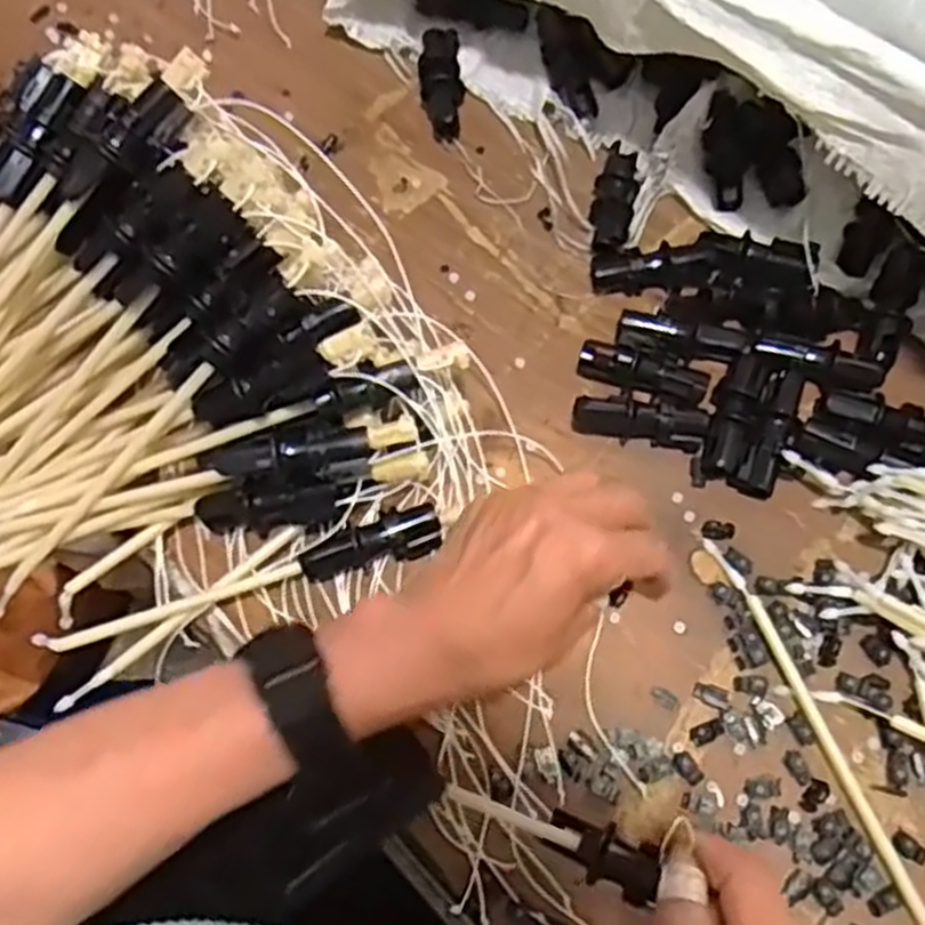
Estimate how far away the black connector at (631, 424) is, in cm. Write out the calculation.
Endpoints: (572, 411), (707, 432)
Physical span: about 7.0 cm
Span in pixels = sqrt((707 - 572)^2 + (432 - 411)^2) = 137 px
Focal length: about 890 px
Depth = focal length * physical span / span in pixels = 890 * 7.0 / 137 = 45.5 cm
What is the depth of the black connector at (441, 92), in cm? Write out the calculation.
Endpoints: (436, 27), (448, 143)
Physical span: about 6.8 cm
Span in pixels = sqrt((448 - 436)^2 + (143 - 27)^2) = 117 px
Depth = focal length * physical span / span in pixels = 890 * 6.8 / 117 = 51.7 cm
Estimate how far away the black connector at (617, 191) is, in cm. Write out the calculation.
Endpoints: (618, 143), (593, 252)
Physical span: about 6.2 cm
Span in pixels = sqrt((618 - 593)^2 + (252 - 143)^2) = 112 px
Depth = focal length * physical span / span in pixels = 890 * 6.2 / 112 = 49.3 cm
